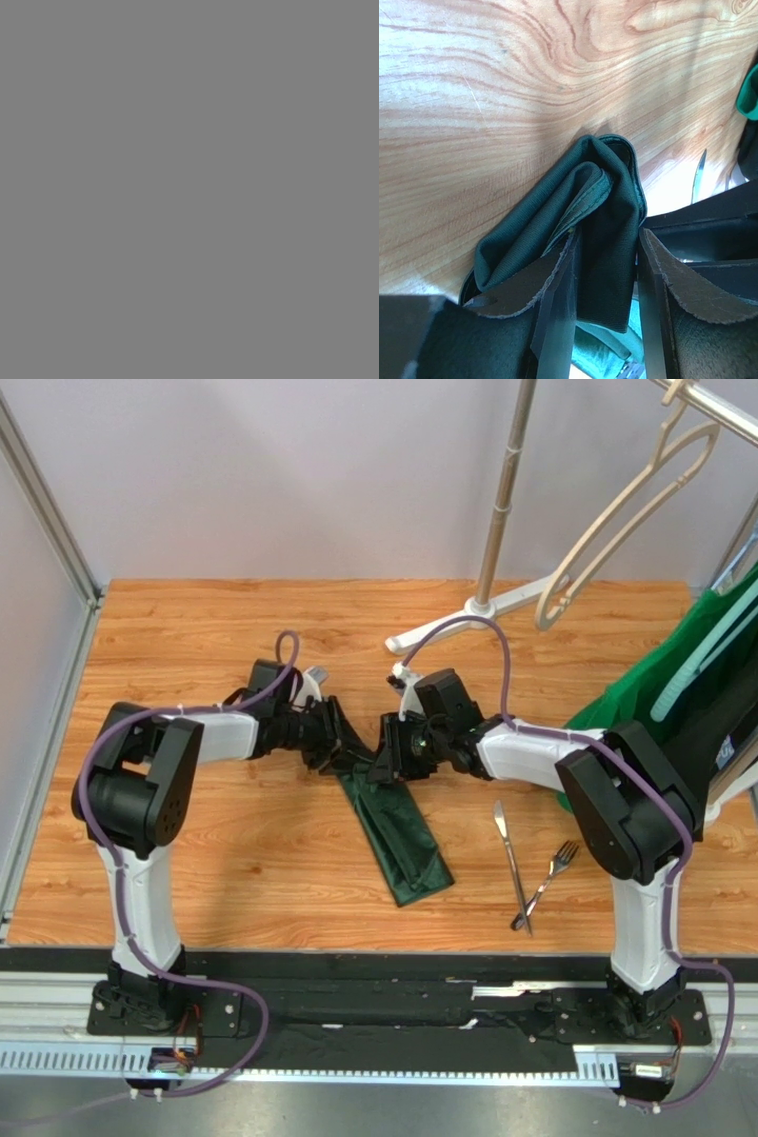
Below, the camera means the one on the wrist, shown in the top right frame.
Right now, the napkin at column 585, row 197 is 2.5 centimeters from the gripper tips.
